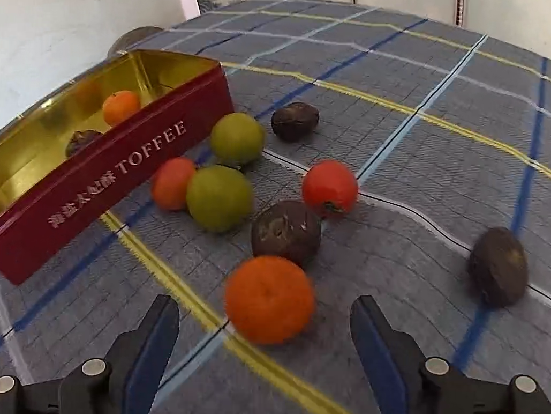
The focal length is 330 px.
> With depth measured from the camera, does `depth(the big dark fruit seen at (293, 121)) < depth(the orange seen at (270, 300))` hold?
no
> If this scene were split into depth-ordered layers for compositing, would the layer for the big dark fruit seen at (293, 121) sit below the layer for the orange seen at (270, 300)?
yes
